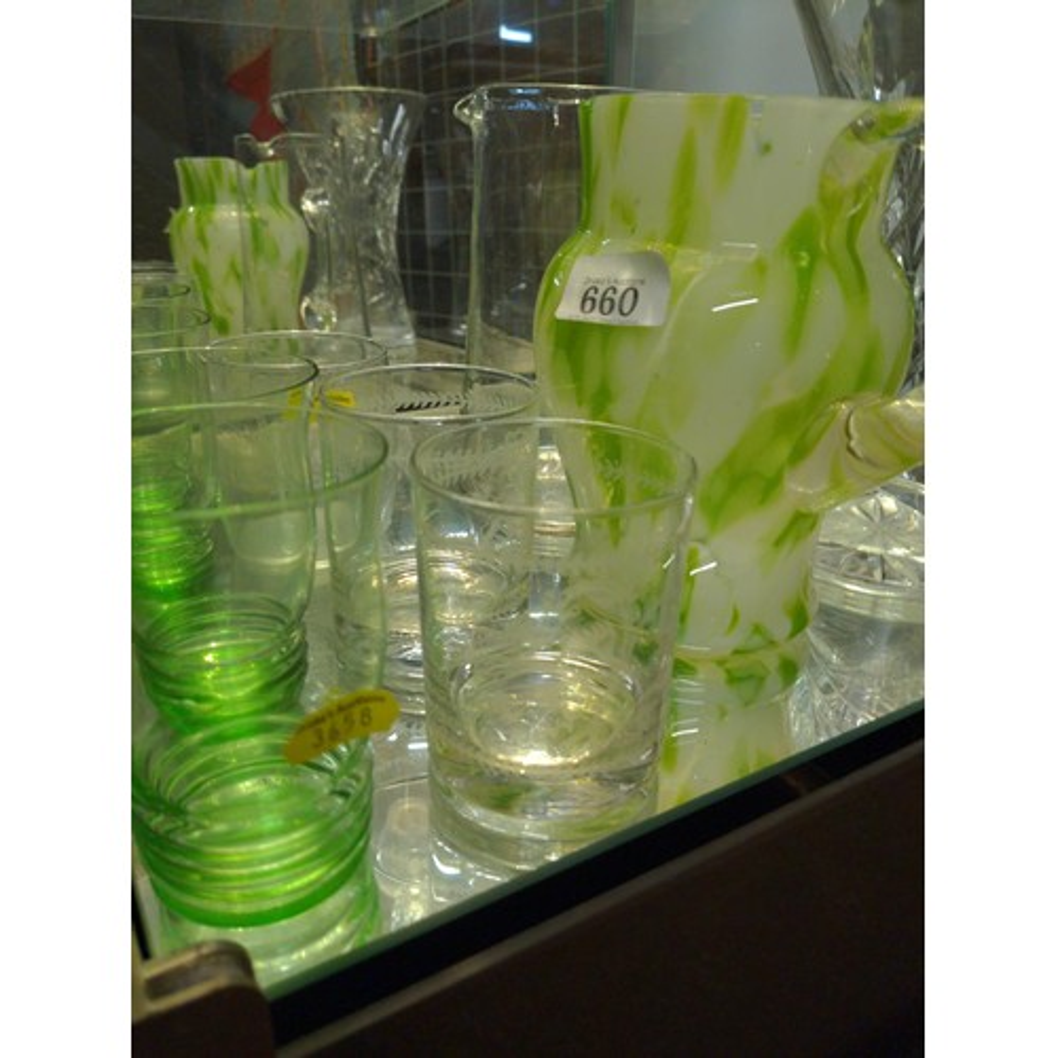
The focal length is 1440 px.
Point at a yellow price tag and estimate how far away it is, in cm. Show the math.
Position in the image: (341, 722)
Edge pixels: (284, 750), (394, 699)
Size in pixels = √((394 − 284)² + (750 − 699)²) = 121 px
Real size ≈ 3.1 cm
Distance from the camera = focal length × real size / size in pixels = 1440 × 3.1 / 121 = 36.9 cm
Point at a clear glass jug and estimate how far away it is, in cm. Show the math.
Position in the image: (519, 208)
Edge pixels: (498, 367), (534, 85)
Size in pixels = √((534 − 498)² + (367 − 85)²) = 284 px
Real size ≈ 12.4 cm
Distance from the camera = focal length × real size / size in pixels = 1440 × 12.4 / 284 = 62.9 cm
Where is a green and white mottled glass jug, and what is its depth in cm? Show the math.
Position in the image: (737, 367)
Edge pixels: (737, 100), (743, 773)
Size in pixels = √((743 − 737)² + (773 − 100)²) = 673 px
Real size ≈ 20.2 cm
Distance from the camera = focal length × real size / size in pixels = 1440 × 20.2 / 673 = 43.2 cm
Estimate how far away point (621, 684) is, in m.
0.418
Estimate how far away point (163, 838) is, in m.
0.370
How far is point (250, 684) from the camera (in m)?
0.412
